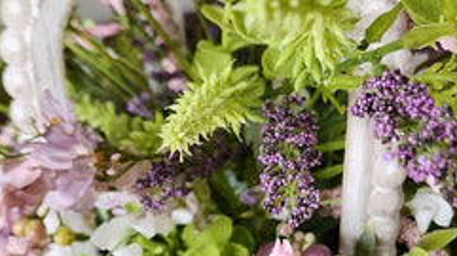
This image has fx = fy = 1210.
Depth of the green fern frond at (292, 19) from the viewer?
Estimated at 381 millimetres.

